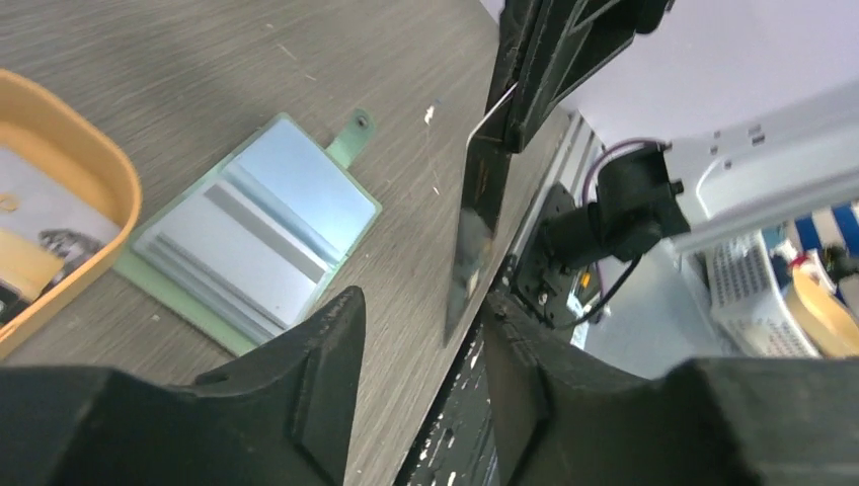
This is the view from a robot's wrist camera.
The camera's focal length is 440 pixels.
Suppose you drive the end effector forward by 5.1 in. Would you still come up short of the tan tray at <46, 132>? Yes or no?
no
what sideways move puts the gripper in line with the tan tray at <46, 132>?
7.1 in to the left
